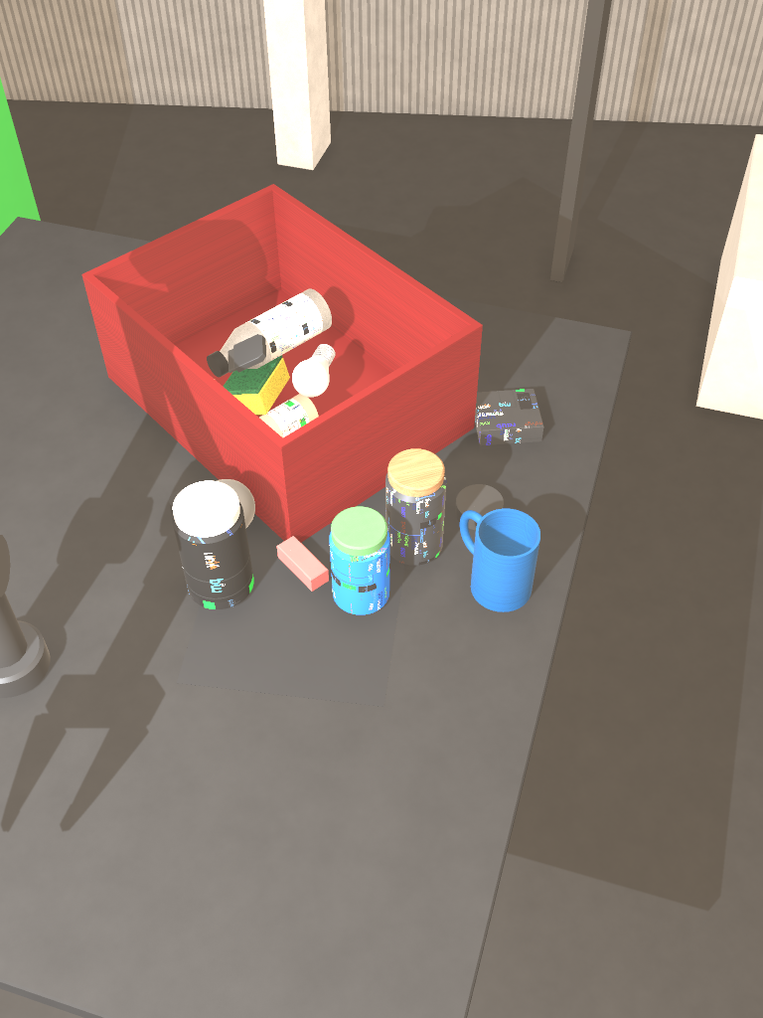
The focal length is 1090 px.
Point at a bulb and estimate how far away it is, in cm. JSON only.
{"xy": [314, 372], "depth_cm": 134.7}
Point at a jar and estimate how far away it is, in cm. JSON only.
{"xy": [415, 506], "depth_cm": 117.2}
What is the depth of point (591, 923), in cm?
178.9
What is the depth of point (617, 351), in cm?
150.2
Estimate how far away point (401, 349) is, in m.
1.422
